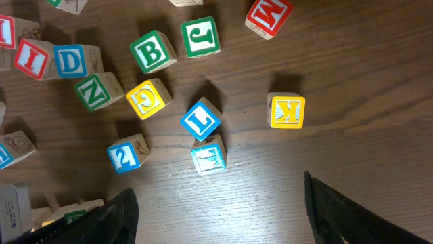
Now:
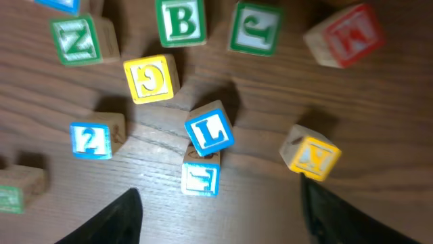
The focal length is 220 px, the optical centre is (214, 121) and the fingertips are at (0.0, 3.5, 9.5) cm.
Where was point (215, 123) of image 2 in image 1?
[201, 113]
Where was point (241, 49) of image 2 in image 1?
[196, 54]
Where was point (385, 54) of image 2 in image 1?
[314, 11]
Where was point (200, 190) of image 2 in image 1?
[211, 168]
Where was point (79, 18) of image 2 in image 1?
[90, 78]
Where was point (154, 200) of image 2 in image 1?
[187, 193]
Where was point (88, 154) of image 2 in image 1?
[125, 167]
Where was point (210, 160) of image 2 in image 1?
[210, 143]
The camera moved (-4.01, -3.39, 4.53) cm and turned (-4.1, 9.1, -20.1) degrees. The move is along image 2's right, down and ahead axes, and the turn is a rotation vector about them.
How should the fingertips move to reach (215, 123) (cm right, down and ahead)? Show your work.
In image 1: (201, 113)
Lens distortion: small
Corrected for the turn = (201, 113) rotated by (4.1, -9.1, 20.1) degrees = (172, 87)
Shift in x = 172 - 215 = -43 px
Pixels from centre = 172 - 214 = -42 px
Depth = (focal length · move right - pixels from centre · move ahead) / shift = (220 · (-4.01) - (-42) · 4.53) / (-43) = (-882.2 - (-190.26)) / (-43) = -691.94 / (-43) = 16.1 cm
Right of the camera = (x - centre x) · depth / focal length = (215 - 214) · 16.1 / 220 = 0.1 cm
Down from the camera = (y - centre y) · depth / focal length = (123 - 121) · 16.1 / 220 = 0.1 cm
Offset = (right, down, depth) - fingertips = (0.1, 0.1, 16.1) - (0.0, 3.5, 9.5) = (0.1, -3.4, 6.6) cm
Would the fingertips close on that exact spot? no
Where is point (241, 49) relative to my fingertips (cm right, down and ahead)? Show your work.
In image 1: (196, 54)
Lens distortion: small
Corrected for the turn = (196, 54) rotated by (4.1, -9.1, 20.1) degrees = (188, 27)
Shift in x = 188 - 241 = -53 px
Pixels from centre = 188 - 214 = -26 px
Depth = (focal length · move right - pixels from centre · move ahead) / shift = (220 · (-4.01) - (-26) · 4.53) / (-53) = (-882.2 - (-117.78)) / (-53) = -764.42 / (-53) = 14.4 cm
Right of the camera = (x - centre x) · depth / focal length = (241 - 214) · 14.4 / 220 = 1.8 cm
Down from the camera = (y - centre y) · depth / focal length = (49 - 121) · 14.4 / 220 = -4.7 cm
Offset = (right, down, depth) - fingertips = (1.8, -4.7, 14.4) - (0.0, 3.5, 9.5) = (1.8, -8.2, 4.9) cm
Would the fingertips close on that exact spot? no
